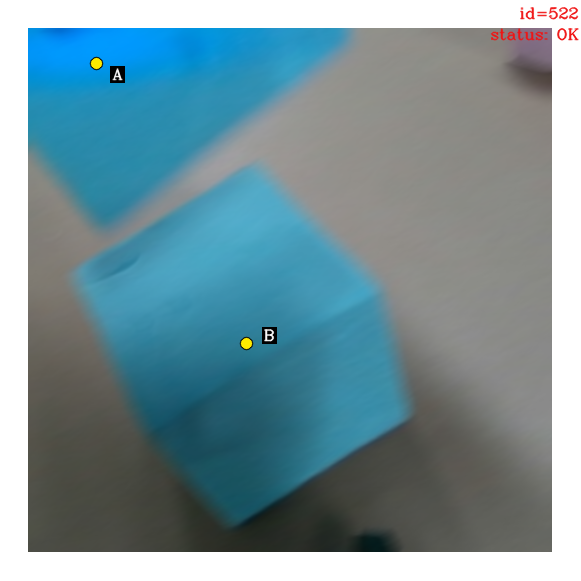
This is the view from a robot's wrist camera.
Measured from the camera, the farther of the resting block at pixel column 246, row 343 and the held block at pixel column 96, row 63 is the resting block.
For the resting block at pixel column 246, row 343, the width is 0.059 metres.
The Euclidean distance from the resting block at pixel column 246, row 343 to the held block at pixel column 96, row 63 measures 0.064 metres.
